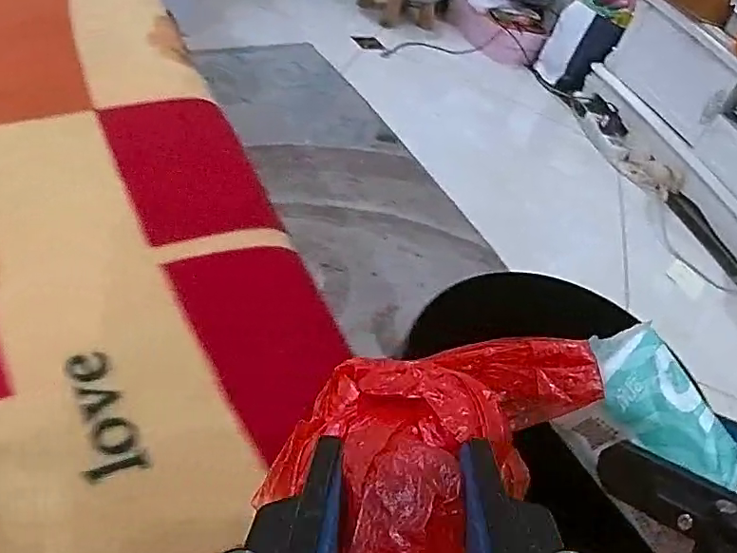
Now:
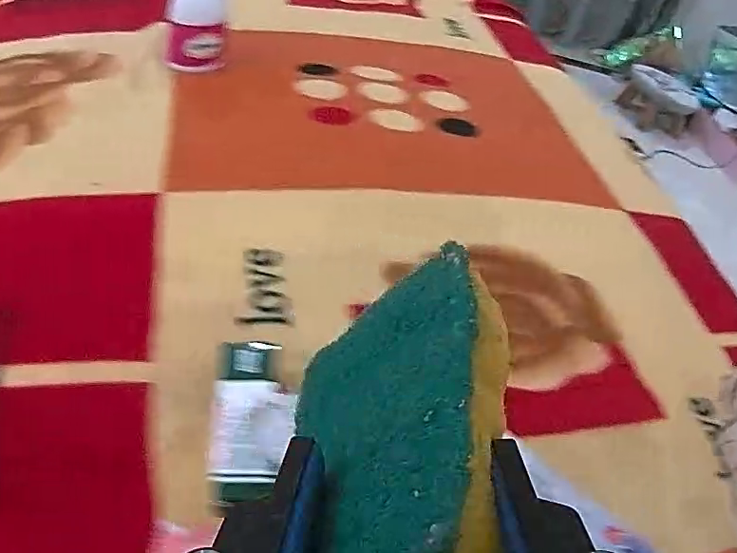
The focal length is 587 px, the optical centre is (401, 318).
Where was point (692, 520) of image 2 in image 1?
[22, 552]
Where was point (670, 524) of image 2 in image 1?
out of view
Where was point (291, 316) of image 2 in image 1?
out of view
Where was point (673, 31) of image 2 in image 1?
out of view
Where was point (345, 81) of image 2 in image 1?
out of view
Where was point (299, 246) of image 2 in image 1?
out of view
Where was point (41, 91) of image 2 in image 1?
out of view
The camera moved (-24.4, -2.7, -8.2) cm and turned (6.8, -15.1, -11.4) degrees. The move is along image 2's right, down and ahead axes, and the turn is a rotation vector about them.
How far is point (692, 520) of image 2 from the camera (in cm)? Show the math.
Match in image 1: (22, 552)
Lens distortion: too large to triangulate
Depth ≈ 25.7 cm
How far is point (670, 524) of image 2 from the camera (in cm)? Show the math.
Match in image 1: out of view, so can't triangulate
Depth ≈ 25.4 cm
